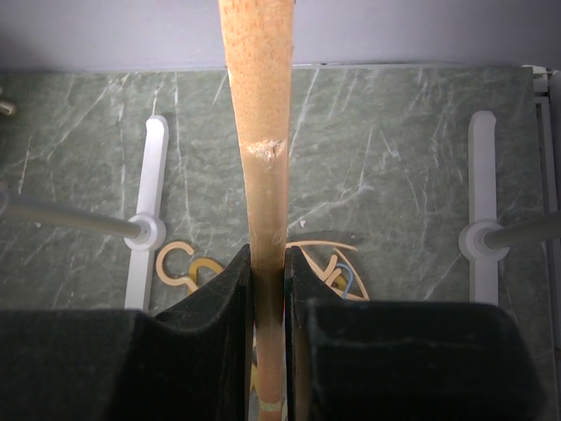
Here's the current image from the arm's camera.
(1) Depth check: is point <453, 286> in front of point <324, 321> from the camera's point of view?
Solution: No.
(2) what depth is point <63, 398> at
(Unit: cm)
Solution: Approximately 2.9cm.
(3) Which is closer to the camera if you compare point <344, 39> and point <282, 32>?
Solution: Point <282, 32>.
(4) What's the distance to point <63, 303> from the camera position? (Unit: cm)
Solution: Approximately 52.7cm.
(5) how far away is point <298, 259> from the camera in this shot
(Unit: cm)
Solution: Approximately 12.0cm.
